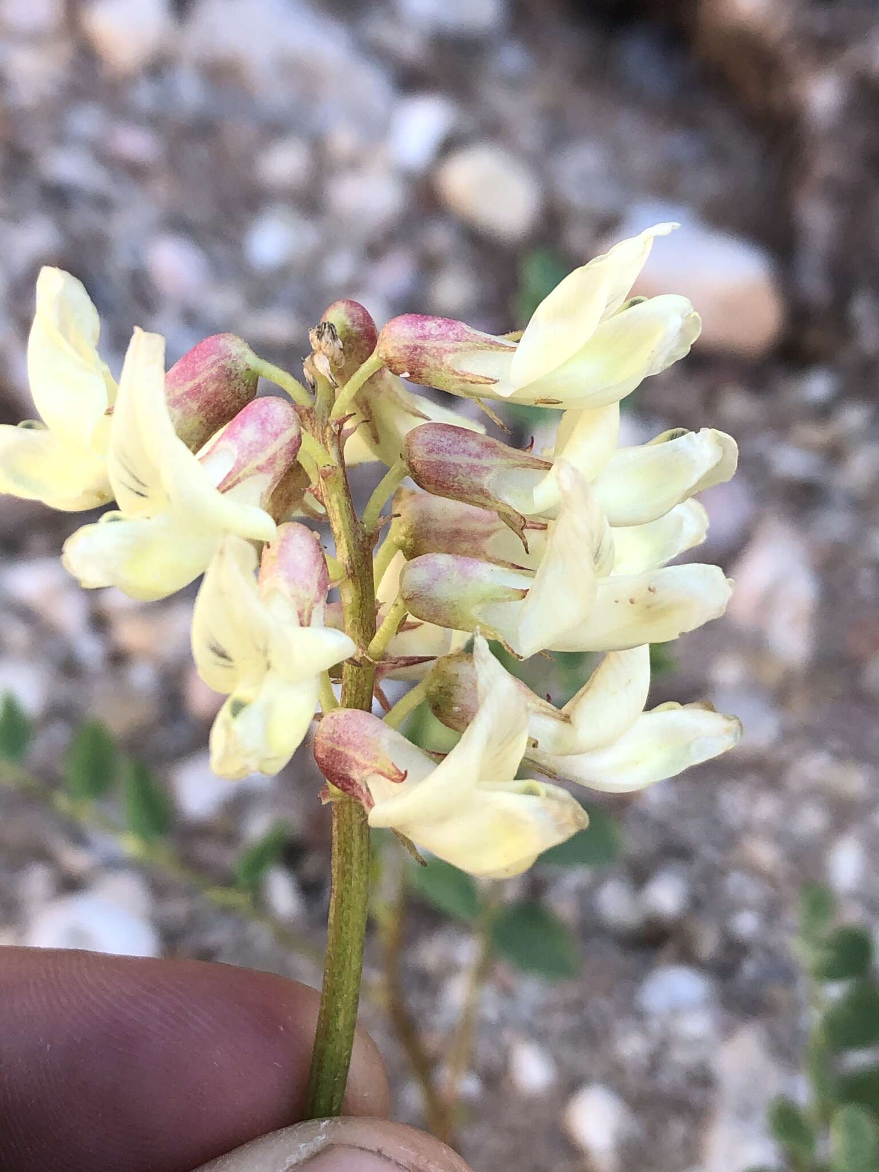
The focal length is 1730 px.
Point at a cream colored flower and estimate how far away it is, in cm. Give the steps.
Pixel: (575, 581)
Edges: (404, 598), (719, 570)
Span in the image = sqrt((719 - 404)^2 + (598 - 570)^2) = 316 px
Real span ≈ 1.9 cm
Depth = focal length * real span / span in the image = 1730 * 1.9 / 316 = 10.4 cm
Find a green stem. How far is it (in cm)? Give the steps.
Pixel: (346, 810)
Edges: (334, 1115), (346, 388)
Span in the image = sqrt((346 - 334)^2 + (1115 - 388)^2) = 727 px
Real span ≈ 4.5 cm
Depth = focal length * real span / span in the image = 1730 * 4.5 / 727 = 10.7 cm
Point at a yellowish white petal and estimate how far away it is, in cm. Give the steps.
Pixel: (648, 749)
Edges: (550, 775), (740, 723)
Span in the image = sqrt((740 - 550)^2 + (775 - 723)^2) = 197 px
Real span ≈ 1.2 cm
Depth = focal length * real span / span in the image = 1730 * 1.2 / 197 = 10.5 cm
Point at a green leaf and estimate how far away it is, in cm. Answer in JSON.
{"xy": [590, 844], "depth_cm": 15.5}
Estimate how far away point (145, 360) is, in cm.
9.3
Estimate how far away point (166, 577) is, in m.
0.097
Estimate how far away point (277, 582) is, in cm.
9.8
